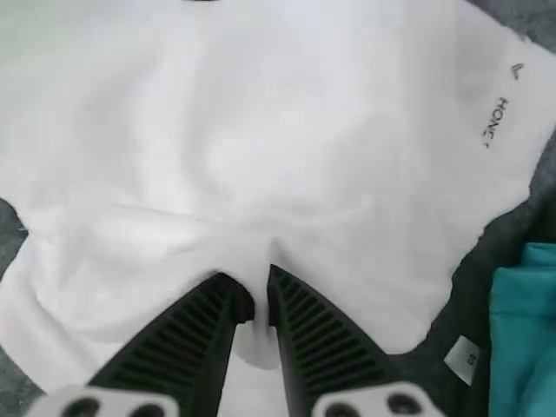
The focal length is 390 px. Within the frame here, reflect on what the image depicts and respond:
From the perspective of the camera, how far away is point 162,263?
0.426ft

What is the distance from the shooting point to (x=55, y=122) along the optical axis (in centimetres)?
12.6

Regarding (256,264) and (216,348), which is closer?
(216,348)

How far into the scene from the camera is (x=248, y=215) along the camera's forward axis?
0.426 ft

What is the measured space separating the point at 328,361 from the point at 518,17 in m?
0.165

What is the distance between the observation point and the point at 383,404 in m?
0.074

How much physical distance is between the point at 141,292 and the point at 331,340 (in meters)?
0.069

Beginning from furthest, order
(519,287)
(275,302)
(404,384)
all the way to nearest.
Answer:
(519,287) > (275,302) > (404,384)

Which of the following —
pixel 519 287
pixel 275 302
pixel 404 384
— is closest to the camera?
pixel 404 384

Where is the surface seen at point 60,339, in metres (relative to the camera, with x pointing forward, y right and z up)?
(0.132, -0.076, -0.044)

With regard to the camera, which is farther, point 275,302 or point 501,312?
point 501,312

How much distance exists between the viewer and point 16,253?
5.41 inches

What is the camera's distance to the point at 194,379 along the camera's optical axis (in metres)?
0.084

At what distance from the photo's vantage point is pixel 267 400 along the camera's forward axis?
15.7cm

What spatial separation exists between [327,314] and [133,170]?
7.8cm

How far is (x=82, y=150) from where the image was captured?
0.128 meters

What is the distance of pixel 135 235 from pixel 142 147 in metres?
0.029

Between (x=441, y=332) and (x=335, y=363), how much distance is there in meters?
0.098

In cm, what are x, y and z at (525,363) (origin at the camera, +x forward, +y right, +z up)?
(13.8, 8.4, -5.4)

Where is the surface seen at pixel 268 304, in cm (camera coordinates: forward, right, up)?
(12.3, -0.5, -3.0)

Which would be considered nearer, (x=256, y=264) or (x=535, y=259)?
(x=256, y=264)

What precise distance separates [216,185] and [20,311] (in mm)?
77

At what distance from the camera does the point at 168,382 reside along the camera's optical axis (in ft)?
0.270
